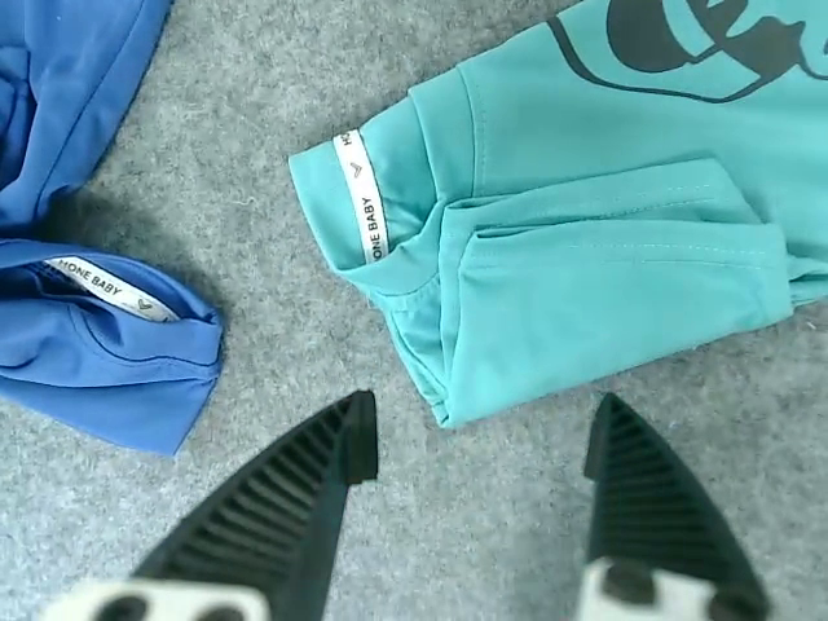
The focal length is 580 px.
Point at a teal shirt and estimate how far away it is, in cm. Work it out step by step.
Pixel: (595, 247)
Endpoints: (538, 24), (647, 360)
Span in the image = √((647 − 538)² + (360 − 24)²) = 353 px
Real span ≈ 12.9 cm
Distance from the camera = focal length × real span / span in the image = 580 × 12.9 / 353 = 21.2 cm
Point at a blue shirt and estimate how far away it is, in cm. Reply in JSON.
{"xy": [97, 356], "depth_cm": 22.1}
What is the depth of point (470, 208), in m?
0.21
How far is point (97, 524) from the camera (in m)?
0.26
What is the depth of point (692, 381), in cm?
23.7
